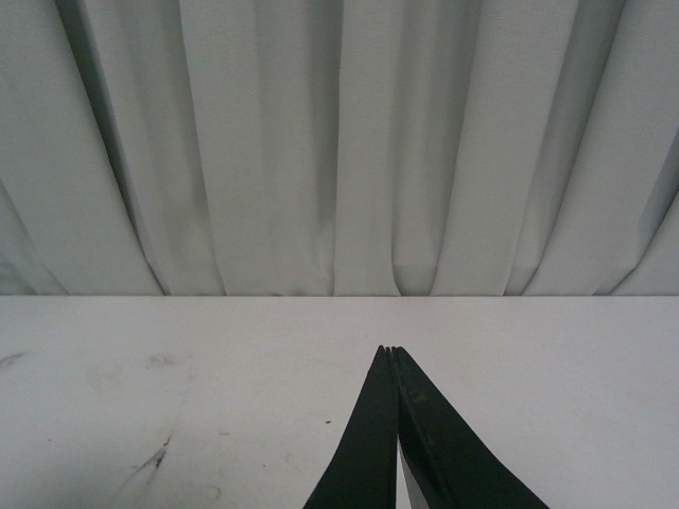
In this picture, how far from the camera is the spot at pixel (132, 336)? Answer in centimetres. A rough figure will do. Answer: 51cm
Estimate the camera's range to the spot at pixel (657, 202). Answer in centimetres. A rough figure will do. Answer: 47cm
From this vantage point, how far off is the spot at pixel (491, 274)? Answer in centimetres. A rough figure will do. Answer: 53cm
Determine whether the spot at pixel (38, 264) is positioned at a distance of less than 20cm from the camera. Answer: no
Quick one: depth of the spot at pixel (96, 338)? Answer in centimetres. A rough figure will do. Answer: 50cm
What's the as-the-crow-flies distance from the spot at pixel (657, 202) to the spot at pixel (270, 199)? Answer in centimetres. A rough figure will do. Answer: 44cm
